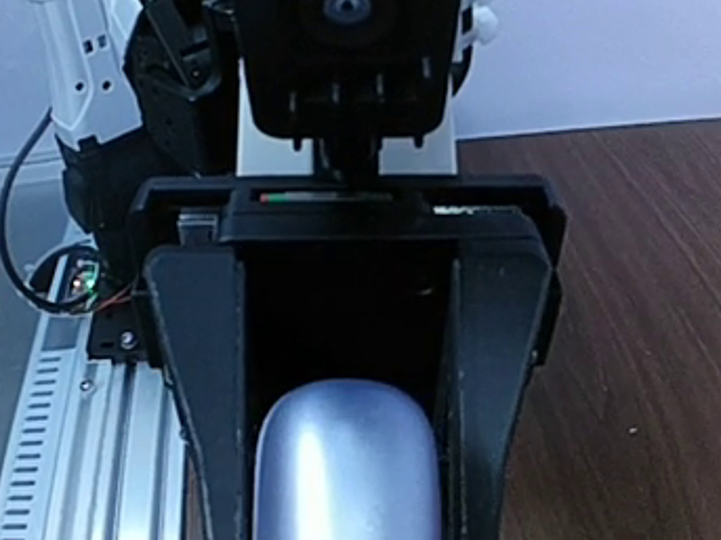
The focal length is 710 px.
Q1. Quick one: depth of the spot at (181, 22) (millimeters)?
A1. 260 millimeters

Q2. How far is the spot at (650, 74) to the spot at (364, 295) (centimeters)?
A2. 71.1 centimeters

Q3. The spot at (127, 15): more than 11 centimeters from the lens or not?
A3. Yes

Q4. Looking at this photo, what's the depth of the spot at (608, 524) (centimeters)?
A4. 38.9 centimeters

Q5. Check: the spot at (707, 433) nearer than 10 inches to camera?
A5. No

